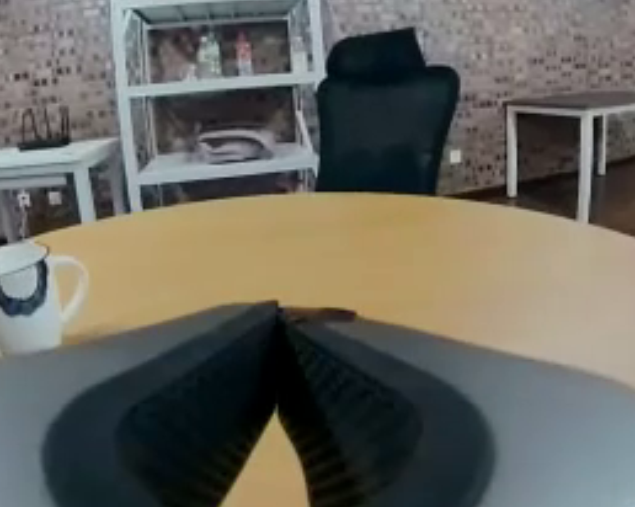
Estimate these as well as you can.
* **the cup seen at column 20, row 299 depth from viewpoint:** 0.26 m
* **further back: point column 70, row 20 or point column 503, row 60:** Point column 503, row 60
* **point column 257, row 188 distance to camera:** 2.30 m
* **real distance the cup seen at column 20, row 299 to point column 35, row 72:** 2.49 m
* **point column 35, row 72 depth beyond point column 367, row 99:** 0.71 m
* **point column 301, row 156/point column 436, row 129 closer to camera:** Point column 436, row 129
